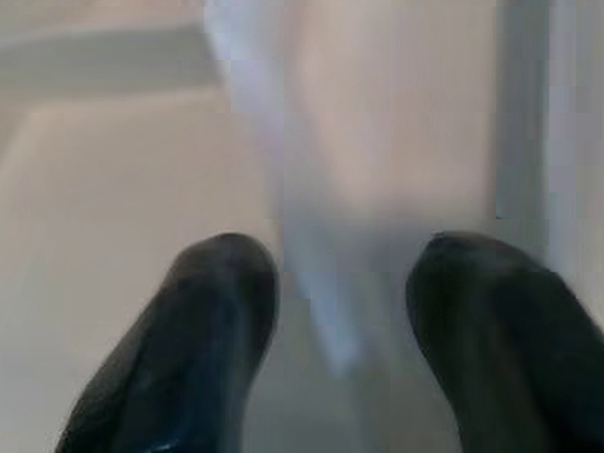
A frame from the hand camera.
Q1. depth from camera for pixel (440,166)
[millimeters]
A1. 119 mm.

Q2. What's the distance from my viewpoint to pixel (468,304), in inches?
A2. 3.2 in.

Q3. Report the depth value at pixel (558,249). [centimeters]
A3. 10.7 cm.

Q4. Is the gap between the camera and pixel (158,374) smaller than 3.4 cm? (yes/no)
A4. No.

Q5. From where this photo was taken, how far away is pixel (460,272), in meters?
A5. 0.086 m.

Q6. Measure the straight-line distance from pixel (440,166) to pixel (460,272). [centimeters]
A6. 3.7 cm.

